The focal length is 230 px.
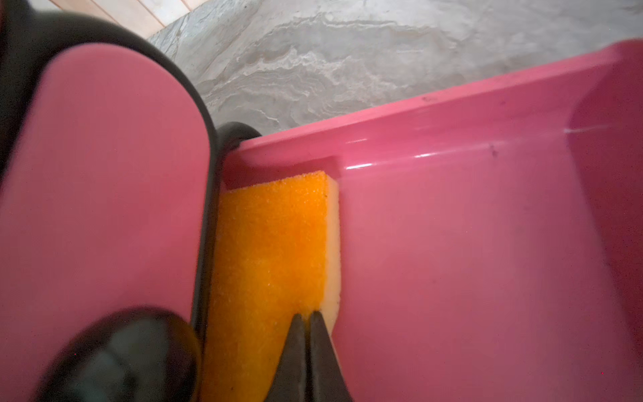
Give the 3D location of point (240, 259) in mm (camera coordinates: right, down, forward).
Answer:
(-43, 29, 118)

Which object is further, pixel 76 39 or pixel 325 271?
pixel 325 271

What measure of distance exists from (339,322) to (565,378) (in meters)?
0.084

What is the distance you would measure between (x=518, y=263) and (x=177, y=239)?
0.457ft

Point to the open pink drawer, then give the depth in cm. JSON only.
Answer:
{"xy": [452, 243], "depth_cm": 10.8}

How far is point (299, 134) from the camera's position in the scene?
113 millimetres

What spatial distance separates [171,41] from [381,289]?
395 millimetres

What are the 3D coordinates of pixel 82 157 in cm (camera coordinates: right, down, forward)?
(-6.8, -1.1, 5.9)

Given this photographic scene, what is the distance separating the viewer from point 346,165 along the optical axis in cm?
13.1

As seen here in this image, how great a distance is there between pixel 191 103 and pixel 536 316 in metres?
0.163

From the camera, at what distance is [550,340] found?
0.091 metres

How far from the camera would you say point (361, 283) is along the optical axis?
4.64 inches

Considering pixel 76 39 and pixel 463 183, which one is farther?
pixel 463 183

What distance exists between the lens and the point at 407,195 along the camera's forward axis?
119 mm

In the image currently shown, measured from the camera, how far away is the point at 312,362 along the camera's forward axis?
0.221 ft

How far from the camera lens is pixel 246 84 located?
0.684ft

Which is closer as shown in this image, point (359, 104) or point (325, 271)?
point (325, 271)

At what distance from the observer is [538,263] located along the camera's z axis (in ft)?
0.319
